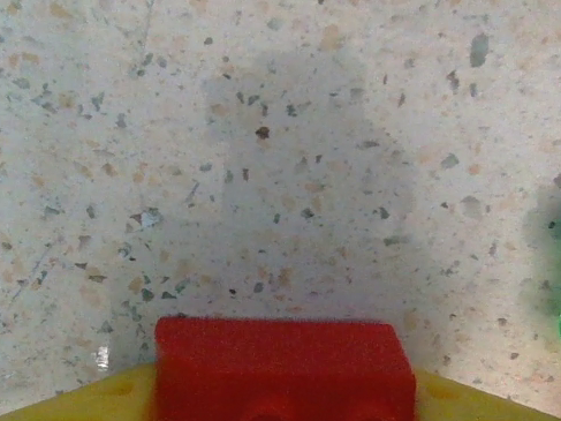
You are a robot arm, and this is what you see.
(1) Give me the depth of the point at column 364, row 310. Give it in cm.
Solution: Approx. 9.1 centimeters.
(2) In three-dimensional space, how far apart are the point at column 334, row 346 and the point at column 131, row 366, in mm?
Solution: Approx. 44 millimeters.
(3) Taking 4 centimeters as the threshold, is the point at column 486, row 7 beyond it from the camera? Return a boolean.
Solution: True
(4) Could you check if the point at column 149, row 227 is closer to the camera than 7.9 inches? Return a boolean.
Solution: True
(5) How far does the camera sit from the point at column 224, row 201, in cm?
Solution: Approx. 8.6 centimeters.
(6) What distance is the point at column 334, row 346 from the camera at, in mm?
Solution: Approx. 82 millimeters.
